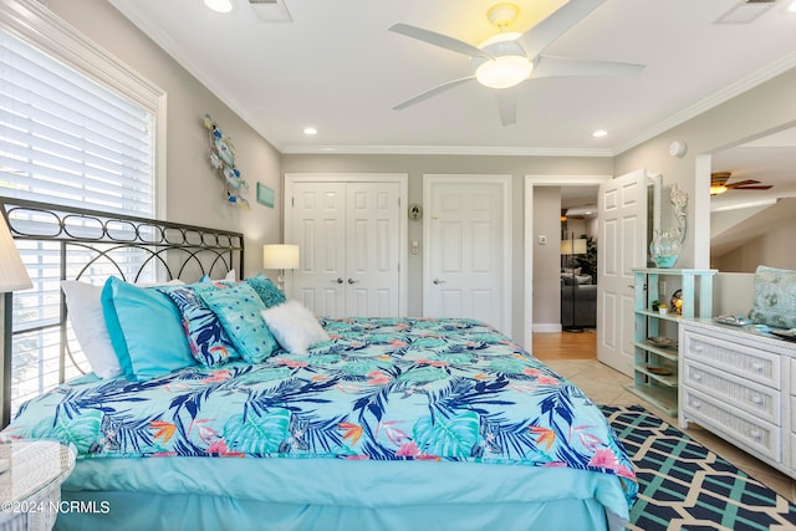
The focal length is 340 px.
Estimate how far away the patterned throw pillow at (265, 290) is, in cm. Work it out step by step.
Edge pixels: (255, 275), (279, 304)
Real size ≈ 25.5 cm
Apparent size = sqrt((279 - 255)^2 + (304 - 275)^2) = 38 px
Distance from the camera = focal length * real size / apparent size = 340 * 25.5 / 38 = 228.2 cm
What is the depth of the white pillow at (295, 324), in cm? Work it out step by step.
Edge pixels: (273, 306), (305, 354)
Real size ≈ 31.4 cm
Apparent size = sqrt((305 - 273)^2 + (354 - 306)^2) = 58 px
Distance from the camera = focal length * real size / apparent size = 340 * 31.4 / 58 = 184.1 cm
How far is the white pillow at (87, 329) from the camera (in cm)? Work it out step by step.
Edge pixels: (80, 281), (102, 378)
Real size ≈ 40.4 cm
Apparent size = sqrt((102 - 80)^2 + (378 - 281)^2) = 99 px
Distance from the camera = focal length * real size / apparent size = 340 * 40.4 / 99 = 138.7 cm
